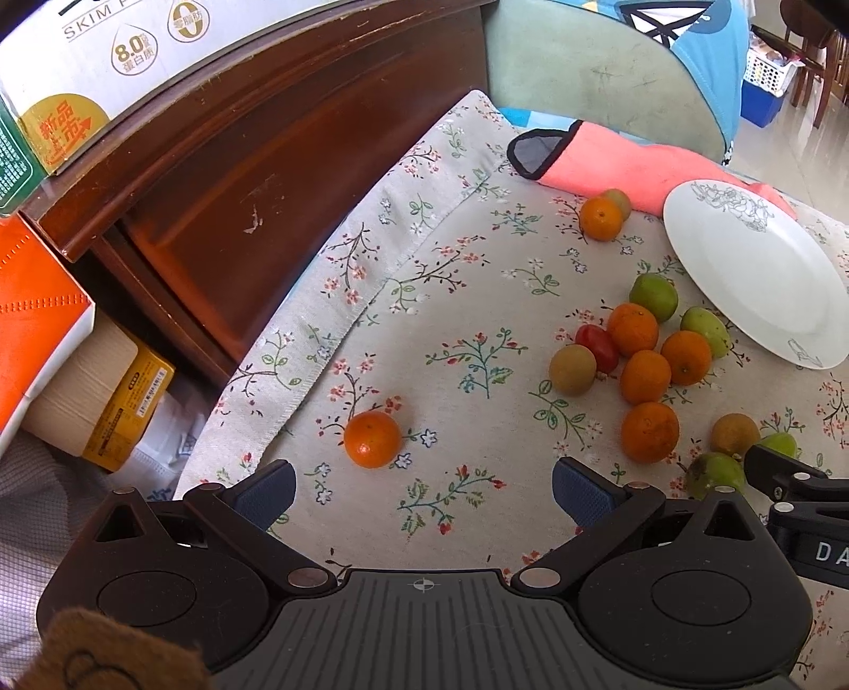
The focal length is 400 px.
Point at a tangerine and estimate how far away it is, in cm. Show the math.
Location: (372, 439)
Endpoints: (344, 447), (400, 431)
Size in pixels = sqrt((400 - 344)^2 + (447 - 431)^2) = 58 px
Actual size: about 3.0 cm
Distance from the camera = focal length * actual size / size in pixels = 400 * 3.0 / 58 = 20.7 cm
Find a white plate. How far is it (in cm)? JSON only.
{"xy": [747, 255], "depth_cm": 23.9}
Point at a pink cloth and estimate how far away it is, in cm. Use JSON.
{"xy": [599, 159], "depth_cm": 28.3}
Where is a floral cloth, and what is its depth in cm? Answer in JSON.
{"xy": [434, 310], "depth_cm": 25.7}
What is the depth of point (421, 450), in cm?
21.0
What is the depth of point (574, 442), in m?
0.20
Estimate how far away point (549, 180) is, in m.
0.29
